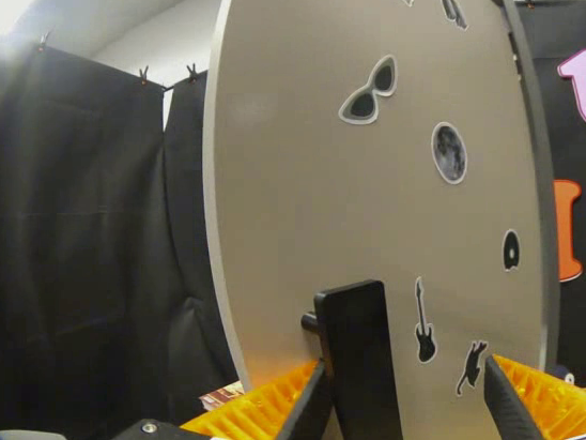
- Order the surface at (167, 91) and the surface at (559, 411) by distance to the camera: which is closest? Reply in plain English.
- The surface at (559, 411), by the look of it.
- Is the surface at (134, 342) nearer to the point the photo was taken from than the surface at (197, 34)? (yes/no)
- yes
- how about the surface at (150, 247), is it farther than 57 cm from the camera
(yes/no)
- yes
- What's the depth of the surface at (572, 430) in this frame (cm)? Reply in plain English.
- Approximately 5.9 cm.
